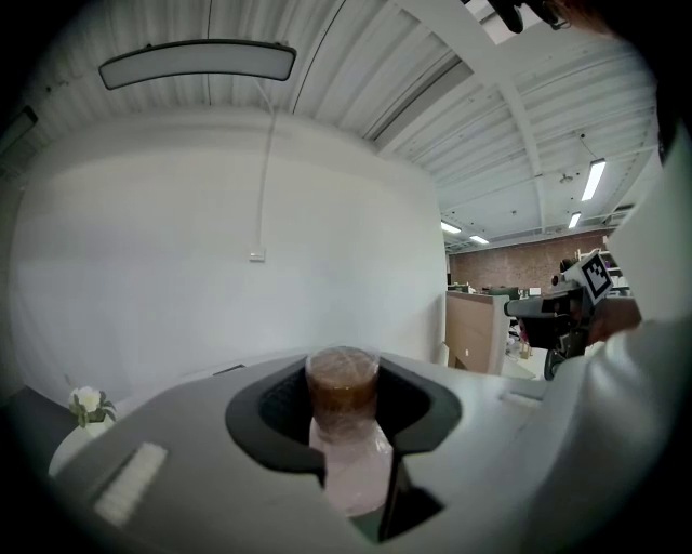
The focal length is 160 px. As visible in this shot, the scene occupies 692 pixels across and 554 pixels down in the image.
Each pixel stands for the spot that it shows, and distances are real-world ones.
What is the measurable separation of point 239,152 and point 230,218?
0.49 meters

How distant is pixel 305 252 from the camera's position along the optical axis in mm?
1007

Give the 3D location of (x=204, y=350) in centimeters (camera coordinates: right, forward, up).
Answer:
(-77.2, 68.2, -40.7)

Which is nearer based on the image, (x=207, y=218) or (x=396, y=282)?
(x=207, y=218)

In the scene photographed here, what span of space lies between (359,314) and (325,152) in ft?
4.30

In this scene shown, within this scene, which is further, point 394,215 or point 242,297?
point 394,215

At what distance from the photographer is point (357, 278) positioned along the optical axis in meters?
1.18

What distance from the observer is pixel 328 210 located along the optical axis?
43.40 inches

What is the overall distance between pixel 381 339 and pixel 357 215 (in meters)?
0.99

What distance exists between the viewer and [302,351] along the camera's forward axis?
945mm

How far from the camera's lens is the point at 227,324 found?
76.0cm

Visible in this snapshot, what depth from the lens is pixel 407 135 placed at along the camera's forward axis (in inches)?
44.75

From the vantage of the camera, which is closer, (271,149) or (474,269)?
(271,149)

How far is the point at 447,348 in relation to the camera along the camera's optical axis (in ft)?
5.66

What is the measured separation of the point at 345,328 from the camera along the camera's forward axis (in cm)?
109.9

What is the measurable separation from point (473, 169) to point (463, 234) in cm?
370.3

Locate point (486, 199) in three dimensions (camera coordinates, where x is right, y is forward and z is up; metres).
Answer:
(2.688, 2.401, 1.465)

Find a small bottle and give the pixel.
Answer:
(346, 461)
